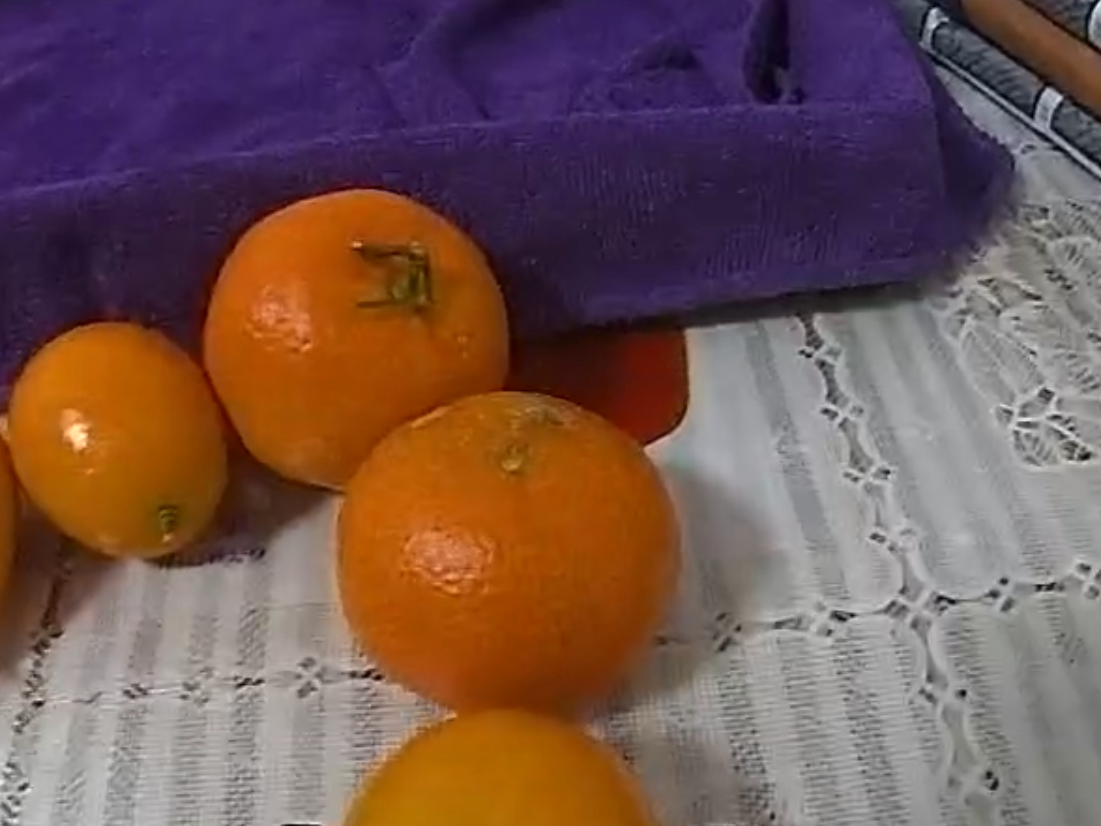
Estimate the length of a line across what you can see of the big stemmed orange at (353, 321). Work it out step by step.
Actual size: about 4.1 cm
Endpoints: (221, 404), (477, 245)
Apparent size = sqrt((477 - 221)^2 + (404 - 245)^2) = 301 px
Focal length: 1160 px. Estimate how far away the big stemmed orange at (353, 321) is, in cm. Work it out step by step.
Depth = focal length * actual size / apparent size = 1160 * 4.1 / 301 = 15.8 cm
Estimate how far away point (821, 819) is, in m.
0.13
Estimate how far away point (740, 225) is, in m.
0.17
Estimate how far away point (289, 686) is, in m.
0.15
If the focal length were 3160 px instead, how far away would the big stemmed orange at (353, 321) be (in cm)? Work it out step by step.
Depth = focal length * actual size / apparent size = 3160 * 4.1 / 301 = 43.0 cm
